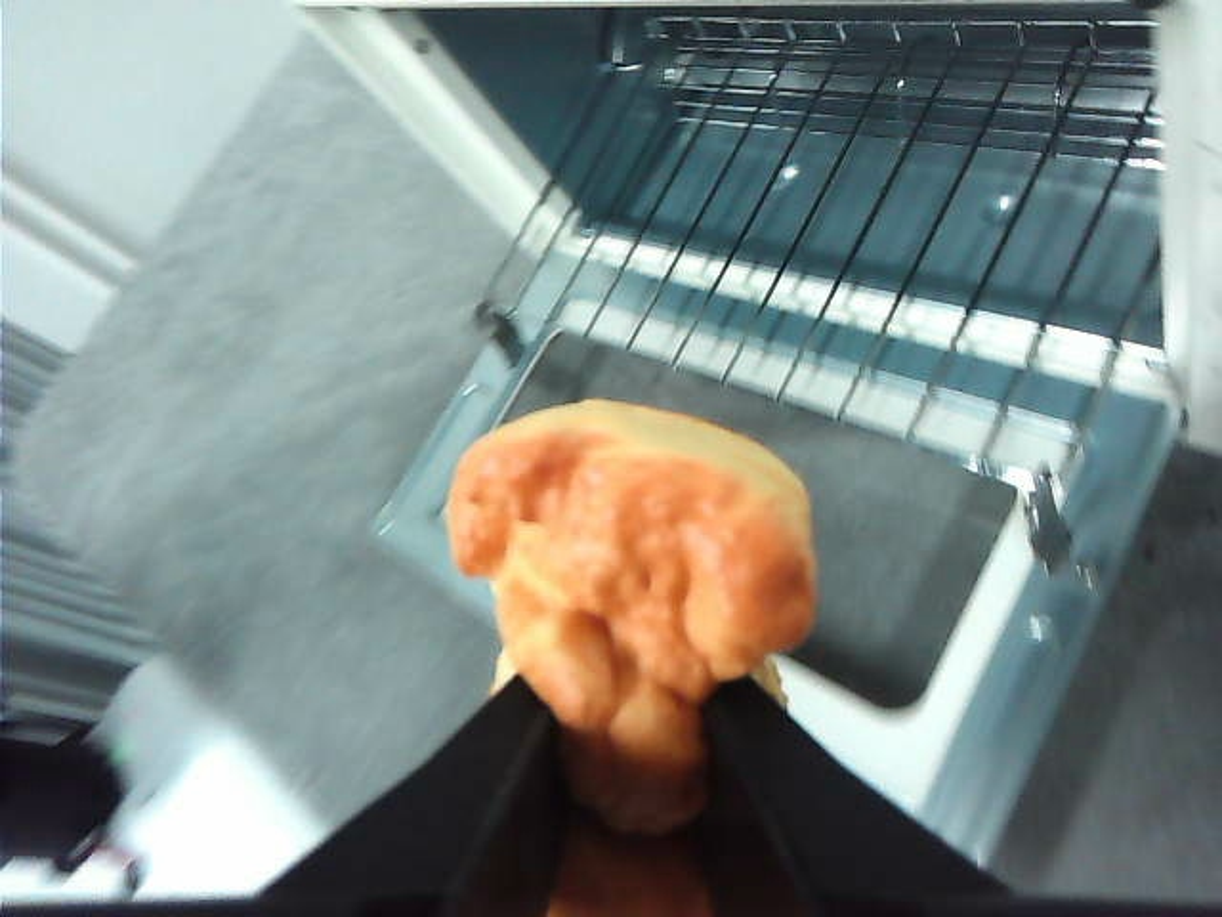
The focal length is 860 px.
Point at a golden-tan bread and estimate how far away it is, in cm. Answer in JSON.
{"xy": [638, 535], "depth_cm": 9.4}
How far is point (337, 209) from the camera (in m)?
0.63
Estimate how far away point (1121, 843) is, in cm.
25.5
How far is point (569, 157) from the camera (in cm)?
39.2
